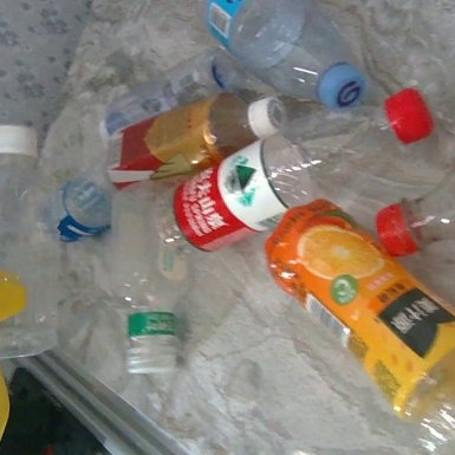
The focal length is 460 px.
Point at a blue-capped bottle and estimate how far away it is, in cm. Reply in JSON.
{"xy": [270, 25], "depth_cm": 35.1}
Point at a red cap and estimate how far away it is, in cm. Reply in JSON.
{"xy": [409, 116], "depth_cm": 27.1}
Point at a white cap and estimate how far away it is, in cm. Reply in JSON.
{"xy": [267, 116], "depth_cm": 34.8}
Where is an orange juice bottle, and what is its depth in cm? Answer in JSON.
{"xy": [411, 340], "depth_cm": 21.7}
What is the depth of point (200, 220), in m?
0.346
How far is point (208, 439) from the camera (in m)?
0.358
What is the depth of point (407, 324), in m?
0.223
